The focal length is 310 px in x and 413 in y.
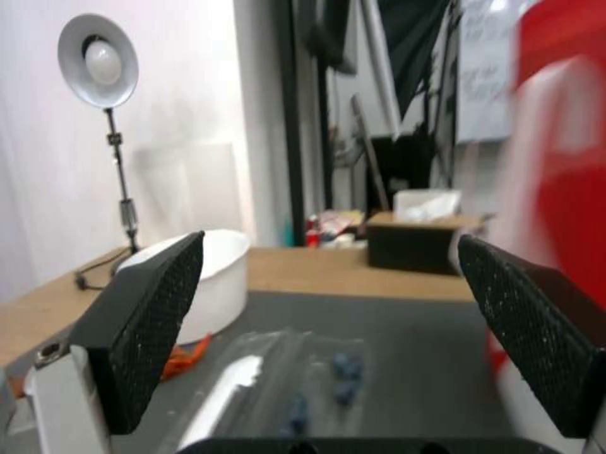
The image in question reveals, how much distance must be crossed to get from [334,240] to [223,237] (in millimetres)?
661

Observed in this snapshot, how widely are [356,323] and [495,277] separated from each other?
40.4cm

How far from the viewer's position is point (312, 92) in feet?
3.91

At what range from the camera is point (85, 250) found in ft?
3.38

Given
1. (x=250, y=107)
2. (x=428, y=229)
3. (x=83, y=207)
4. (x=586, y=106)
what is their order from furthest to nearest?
1. (x=83, y=207)
2. (x=250, y=107)
3. (x=428, y=229)
4. (x=586, y=106)

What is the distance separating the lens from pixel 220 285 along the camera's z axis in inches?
18.81

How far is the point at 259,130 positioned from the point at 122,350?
828mm

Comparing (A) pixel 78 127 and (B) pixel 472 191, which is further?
(B) pixel 472 191

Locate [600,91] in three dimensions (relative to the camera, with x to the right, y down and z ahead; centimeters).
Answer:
(14.5, -5.0, 14.6)

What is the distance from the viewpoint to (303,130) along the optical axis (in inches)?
41.75

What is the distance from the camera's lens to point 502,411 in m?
0.32

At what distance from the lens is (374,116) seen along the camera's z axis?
2.50m

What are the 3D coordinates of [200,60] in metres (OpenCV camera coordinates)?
(-0.261, -0.320, 0.774)

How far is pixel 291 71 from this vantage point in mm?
851

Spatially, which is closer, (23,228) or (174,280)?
(174,280)

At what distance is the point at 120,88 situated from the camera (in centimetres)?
58.1

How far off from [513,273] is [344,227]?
1.19 m

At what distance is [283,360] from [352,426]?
0.432ft

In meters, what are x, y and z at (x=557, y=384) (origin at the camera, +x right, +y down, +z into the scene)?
(0.063, 0.029, 0.074)

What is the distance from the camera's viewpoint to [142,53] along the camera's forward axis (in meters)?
0.81

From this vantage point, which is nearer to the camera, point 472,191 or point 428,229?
point 428,229

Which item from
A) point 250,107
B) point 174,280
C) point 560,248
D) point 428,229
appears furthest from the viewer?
point 250,107

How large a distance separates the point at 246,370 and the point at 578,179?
1.109 ft
